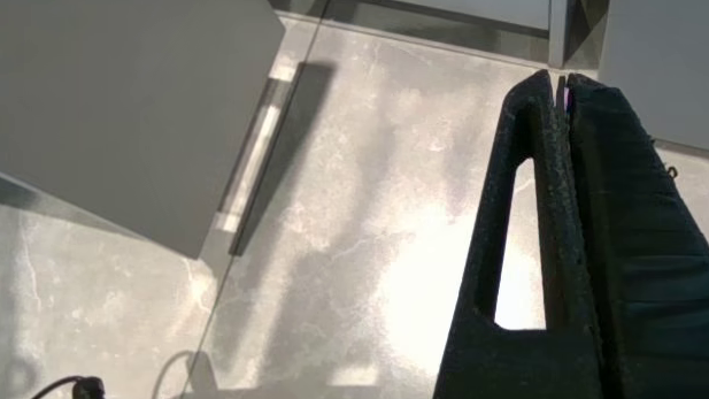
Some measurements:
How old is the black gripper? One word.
Unknown
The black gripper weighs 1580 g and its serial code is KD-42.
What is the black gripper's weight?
1580 g
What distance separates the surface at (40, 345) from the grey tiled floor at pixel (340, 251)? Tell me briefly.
Straight line: 367 millimetres.
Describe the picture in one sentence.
A black gripper reaches in from the right over a shiny grey stone-look surface, with flat grey panels around the edges and bright light reflecting in the middle.
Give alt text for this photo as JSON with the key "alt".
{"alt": "Black gripper above a glossy grey marbled surface with grey panels nearby"}
